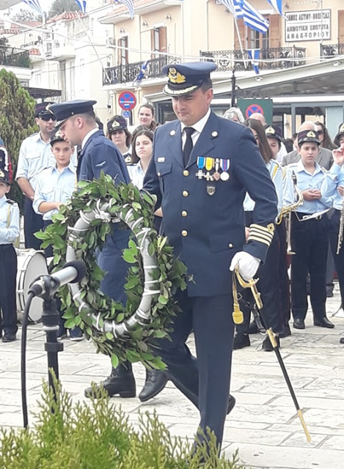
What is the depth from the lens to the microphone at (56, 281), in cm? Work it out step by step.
Edge pixels: (28, 295), (85, 267)
Actual span parallel to the image plane ~ 25.7 cm
Span in the image = sqrt((85 - 28)**2 + (295 - 267)**2) = 64 px
Focal length ~ 990 px
Depth = focal length * actual span / span in the image = 990 * 25.7 / 64 = 397.5 cm
